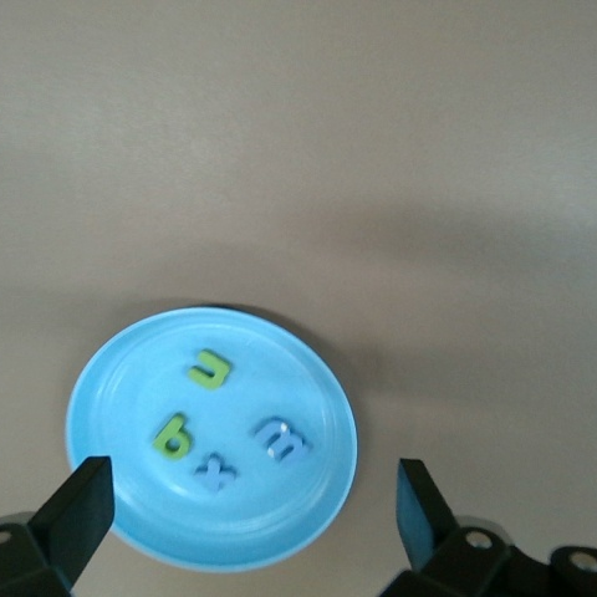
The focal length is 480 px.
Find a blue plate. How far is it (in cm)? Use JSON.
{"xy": [224, 423], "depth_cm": 34.5}
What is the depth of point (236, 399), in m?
0.341
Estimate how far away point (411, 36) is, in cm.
28.4
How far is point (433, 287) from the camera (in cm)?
32.0
